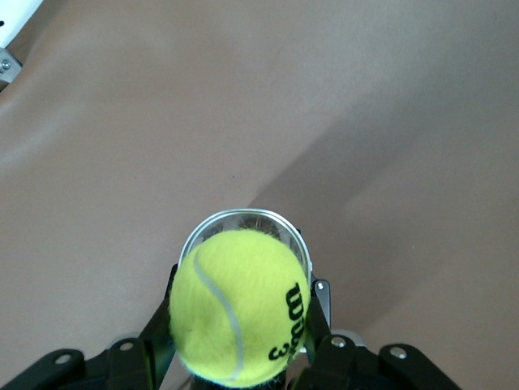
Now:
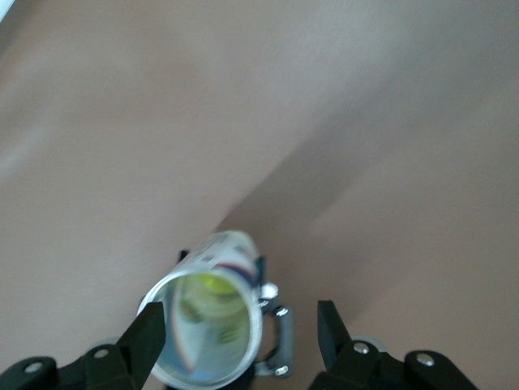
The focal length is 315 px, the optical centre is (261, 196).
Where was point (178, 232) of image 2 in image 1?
[205, 212]
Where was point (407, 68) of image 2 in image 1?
[444, 45]
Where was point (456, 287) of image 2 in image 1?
[501, 277]
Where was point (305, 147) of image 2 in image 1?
[338, 125]
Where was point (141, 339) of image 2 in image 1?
on the gripper
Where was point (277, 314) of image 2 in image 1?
[317, 287]
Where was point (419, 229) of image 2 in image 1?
[459, 213]
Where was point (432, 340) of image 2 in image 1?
[476, 336]
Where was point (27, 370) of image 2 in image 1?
on the gripper
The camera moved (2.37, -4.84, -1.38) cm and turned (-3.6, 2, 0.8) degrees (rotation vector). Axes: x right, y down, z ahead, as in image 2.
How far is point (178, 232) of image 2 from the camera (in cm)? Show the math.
In image 1: (205, 212)
Lens distortion: small
With the camera's turn undone = (205, 212) rotated by (3.6, -2, -0.8) degrees = (194, 193)
Shift in y = 193 - 232 = -39 px
Pixels from centre = 193 - 196 = -3 px
Depth = (focal length * move down - pixels from centre * move ahead) / shift = (315 * (-4.84) - (-3) * (-1.38)) / (-39) = (-1524.6 - 4.14) / (-39) = -1528.74 / (-39) = 39.2 cm
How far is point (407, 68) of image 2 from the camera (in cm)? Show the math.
In image 1: (444, 45)
Lens distortion: small
With the camera's turn undone = (444, 45) rotated by (3.6, -2, -0.8) degrees = (433, 21)
Shift in y = 21 - 68 = -47 px
Pixels from centre = 21 - 196 = -175 px
Depth = (focal length * move down - pixels from centre * move ahead) / shift = (315 * (-4.84) - (-175) * (-1.38)) / (-47) = (-1524.6 - 241.5) / (-47) = -1766.1 / (-47) = 37.6 cm
